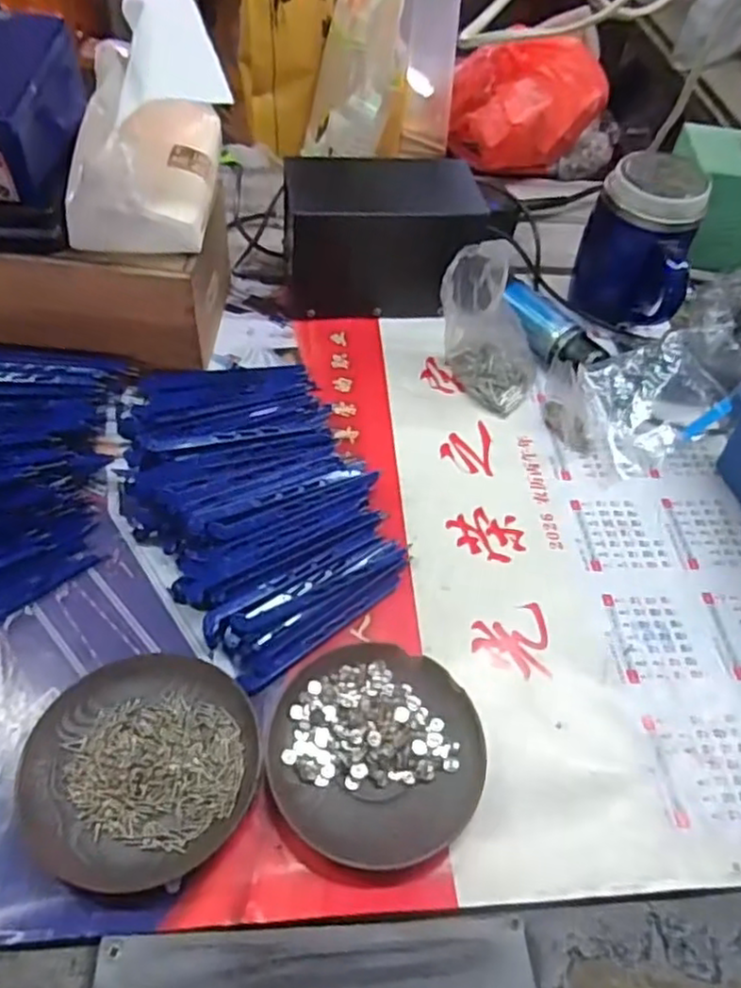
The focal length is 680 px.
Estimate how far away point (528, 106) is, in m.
0.677
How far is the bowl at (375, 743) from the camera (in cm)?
37.0
